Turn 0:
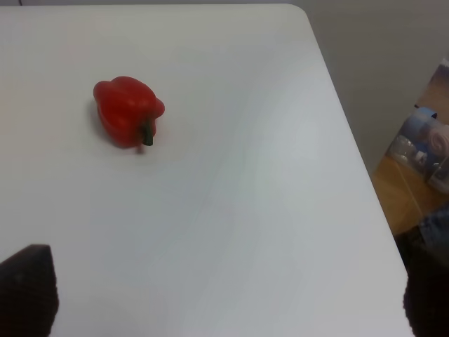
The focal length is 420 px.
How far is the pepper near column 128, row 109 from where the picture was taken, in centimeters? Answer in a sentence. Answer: The camera is separated from the pepper near column 128, row 109 by 39.8 centimeters.
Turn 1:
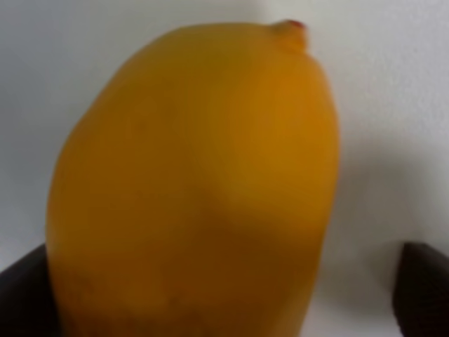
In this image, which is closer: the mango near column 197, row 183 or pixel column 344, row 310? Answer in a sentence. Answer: Between pixel column 344, row 310 and the mango near column 197, row 183, the nearer to the camera turns out to be the mango near column 197, row 183.
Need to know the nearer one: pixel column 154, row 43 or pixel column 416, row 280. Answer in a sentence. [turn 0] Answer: Checking pixel column 154, row 43 against pixel column 416, row 280, the one with less depth is pixel column 416, row 280.
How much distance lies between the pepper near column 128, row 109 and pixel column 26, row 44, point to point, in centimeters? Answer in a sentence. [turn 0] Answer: Taking depth into account, the pepper near column 128, row 109 and pixel column 26, row 44 are 22.8 centimeters apart.
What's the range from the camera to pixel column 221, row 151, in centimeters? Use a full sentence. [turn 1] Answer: The camera's distance to pixel column 221, row 151 comes out to 7.2 centimeters.
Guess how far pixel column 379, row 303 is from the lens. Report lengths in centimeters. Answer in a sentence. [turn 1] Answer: Pixel column 379, row 303 has a depth from the camera of 11.0 centimeters.
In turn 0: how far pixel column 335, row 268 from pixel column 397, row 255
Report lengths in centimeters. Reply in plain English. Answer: Straight-line distance, pixel column 335, row 268 to pixel column 397, row 255: 5.6 centimeters.
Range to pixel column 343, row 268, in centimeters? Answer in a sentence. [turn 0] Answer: The camera sees pixel column 343, row 268 at a depth of 35.4 centimeters.
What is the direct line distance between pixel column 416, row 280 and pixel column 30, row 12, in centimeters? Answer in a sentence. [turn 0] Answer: Measured in 3D, the distance from pixel column 416, row 280 to pixel column 30, row 12 is 60.5 centimeters.
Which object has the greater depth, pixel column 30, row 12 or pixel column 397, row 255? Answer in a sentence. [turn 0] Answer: Of the pair pixel column 30, row 12 and pixel column 397, row 255, the one farther out is pixel column 30, row 12.
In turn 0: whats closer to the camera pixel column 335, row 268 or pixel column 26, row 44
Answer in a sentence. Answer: In the depth comparison of pixel column 335, row 268 and pixel column 26, row 44, the closer one is pixel column 335, row 268.
